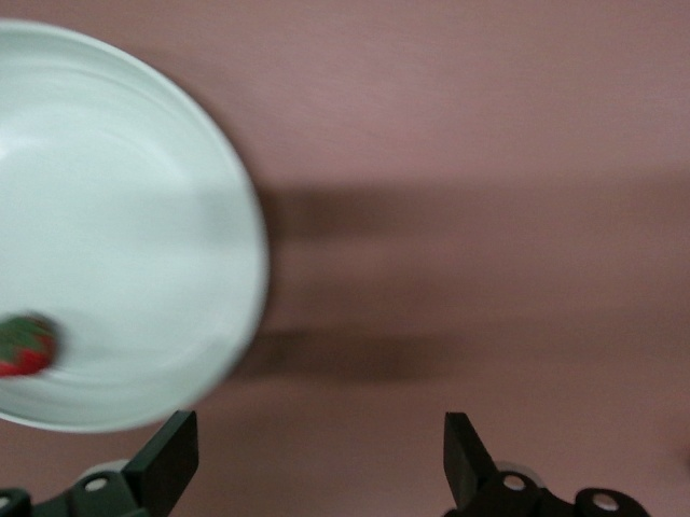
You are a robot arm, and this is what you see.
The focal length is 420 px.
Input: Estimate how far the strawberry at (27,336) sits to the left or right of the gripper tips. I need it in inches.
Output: 6.2 inches left or so.
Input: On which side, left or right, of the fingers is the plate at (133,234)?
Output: The answer is left.
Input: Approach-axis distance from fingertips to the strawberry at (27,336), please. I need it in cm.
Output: About 5.4 centimetres along the axis.
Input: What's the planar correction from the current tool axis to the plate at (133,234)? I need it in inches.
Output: It's 4.0 inches left and 2.9 inches up in the gripper's frame.
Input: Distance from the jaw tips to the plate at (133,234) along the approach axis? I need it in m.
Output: Estimated 0.060 metres.
